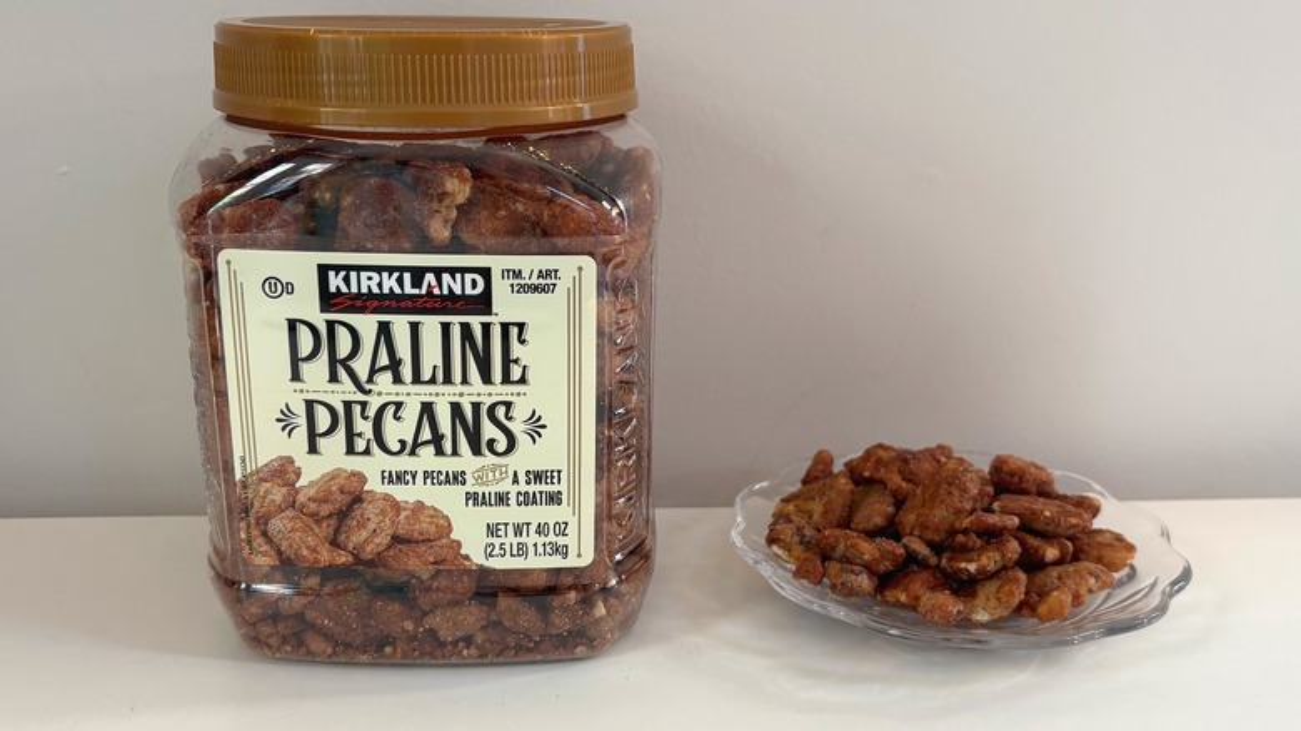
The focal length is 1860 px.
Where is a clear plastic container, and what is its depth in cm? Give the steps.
Location: (422, 337)
Endpoints: (407, 17), (437, 658)
Size in the image = sqrt((437 - 407)^2 + (658 - 17)^2) = 642 px
Real size ≈ 18.7 cm
Depth = focal length * real size / size in the image = 1860 * 18.7 / 642 = 54.2 cm
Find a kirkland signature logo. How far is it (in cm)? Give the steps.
Location: (404, 289)
Endpoints: (317, 287), (491, 292)
Size in the image = sqrt((491 - 317)^2 + (292 - 287)^2) = 174 px
Real size ≈ 4.9 cm
Depth = focal length * real size / size in the image = 1860 * 4.9 / 174 = 52.4 cm
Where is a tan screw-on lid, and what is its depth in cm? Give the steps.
Location: (424, 72)
Endpoints: (217, 69), (631, 72)
Size in the image = sqrt((631 - 217)^2 + (72 - 69)^2) = 414 px
Real size ≈ 11.5 cm
Depth = focal length * real size / size in the image = 1860 * 11.5 / 414 = 51.7 cm
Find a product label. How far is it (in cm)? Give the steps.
Location: (424, 386)
Endpoints: (221, 306), (594, 456)
Size in the image = sqrt((594 - 221)^2 + (456 - 306)^2) = 402 px
Real size ≈ 11.7 cm
Depth = focal length * real size / size in the image = 1860 * 11.7 / 402 = 54.1 cm
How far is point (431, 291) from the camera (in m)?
0.532
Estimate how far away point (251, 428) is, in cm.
54.7
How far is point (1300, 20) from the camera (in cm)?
64.8
